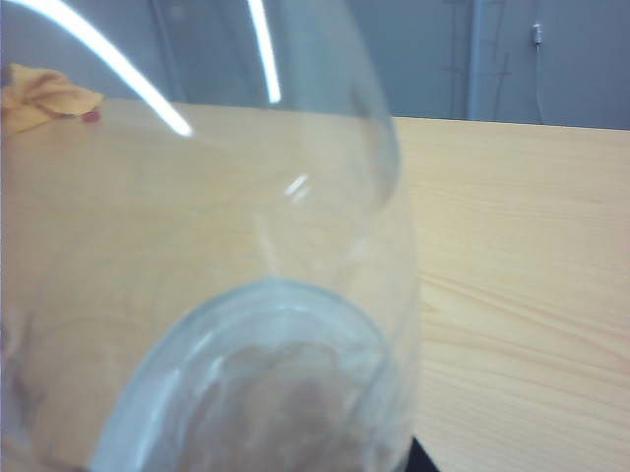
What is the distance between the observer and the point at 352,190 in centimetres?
40.4

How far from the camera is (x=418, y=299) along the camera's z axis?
29.5cm

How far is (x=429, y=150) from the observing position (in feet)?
1.694

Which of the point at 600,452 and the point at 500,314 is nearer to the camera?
the point at 600,452

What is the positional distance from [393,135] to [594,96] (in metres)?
1.274

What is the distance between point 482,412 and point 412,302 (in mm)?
87

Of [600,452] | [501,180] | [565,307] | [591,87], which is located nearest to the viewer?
[600,452]

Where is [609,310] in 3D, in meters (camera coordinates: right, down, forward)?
(0.171, 0.045, 0.266)

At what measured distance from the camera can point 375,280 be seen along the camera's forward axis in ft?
0.974

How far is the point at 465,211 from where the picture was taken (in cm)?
38.5

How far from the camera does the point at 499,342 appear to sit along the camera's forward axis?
0.255 metres

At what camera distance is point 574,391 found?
222 mm

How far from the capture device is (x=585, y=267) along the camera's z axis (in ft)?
0.993

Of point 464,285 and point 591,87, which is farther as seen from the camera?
point 591,87

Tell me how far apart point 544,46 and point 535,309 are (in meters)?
1.524

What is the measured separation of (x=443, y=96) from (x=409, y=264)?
1.583 meters

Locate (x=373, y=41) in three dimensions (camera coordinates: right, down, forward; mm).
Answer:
(209, -764, 1779)

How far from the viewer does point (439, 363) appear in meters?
0.247

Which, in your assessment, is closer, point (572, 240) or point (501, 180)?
point (572, 240)

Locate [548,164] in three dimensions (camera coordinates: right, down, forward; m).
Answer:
(0.228, -0.070, 0.449)

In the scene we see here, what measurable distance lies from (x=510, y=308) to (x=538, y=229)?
102 millimetres

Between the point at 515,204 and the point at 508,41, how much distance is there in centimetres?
140.6

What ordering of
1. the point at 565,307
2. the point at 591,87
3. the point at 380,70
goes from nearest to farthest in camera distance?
the point at 565,307 → the point at 591,87 → the point at 380,70
